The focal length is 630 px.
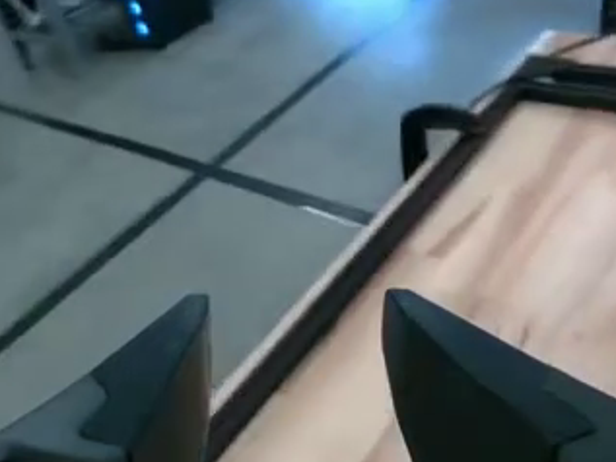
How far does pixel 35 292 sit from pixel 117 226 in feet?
1.27

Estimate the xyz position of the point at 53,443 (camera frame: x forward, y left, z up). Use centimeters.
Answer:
(5.7, 2.4, -2.0)

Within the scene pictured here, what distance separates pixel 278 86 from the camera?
2920 mm

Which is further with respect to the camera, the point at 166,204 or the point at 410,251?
the point at 166,204

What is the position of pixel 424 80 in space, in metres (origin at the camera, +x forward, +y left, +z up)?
(2.715, -0.484, 0.639)

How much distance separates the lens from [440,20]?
10.324 ft

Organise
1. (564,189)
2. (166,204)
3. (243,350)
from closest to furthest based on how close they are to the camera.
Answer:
1. (564,189)
2. (243,350)
3. (166,204)

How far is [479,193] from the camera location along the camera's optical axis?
69.9 centimetres

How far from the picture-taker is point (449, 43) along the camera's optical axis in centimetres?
294.1

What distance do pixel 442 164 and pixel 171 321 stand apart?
66.7 cm

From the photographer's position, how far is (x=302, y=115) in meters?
2.68

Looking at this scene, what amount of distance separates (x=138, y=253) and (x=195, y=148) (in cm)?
64.8

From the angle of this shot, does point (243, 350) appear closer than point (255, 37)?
Yes

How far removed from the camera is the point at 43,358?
183.3cm

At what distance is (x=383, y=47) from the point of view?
9.941 ft

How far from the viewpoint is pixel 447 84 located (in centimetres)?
266.5

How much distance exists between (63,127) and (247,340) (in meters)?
1.84

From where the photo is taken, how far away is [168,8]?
11.336ft

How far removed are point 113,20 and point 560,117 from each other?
10.994 feet

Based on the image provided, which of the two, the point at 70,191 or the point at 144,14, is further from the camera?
the point at 144,14

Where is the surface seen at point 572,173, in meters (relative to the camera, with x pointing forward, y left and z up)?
(0.699, -0.277, 0.062)

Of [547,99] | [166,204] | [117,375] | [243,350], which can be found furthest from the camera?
[166,204]

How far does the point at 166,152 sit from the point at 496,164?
6.846ft
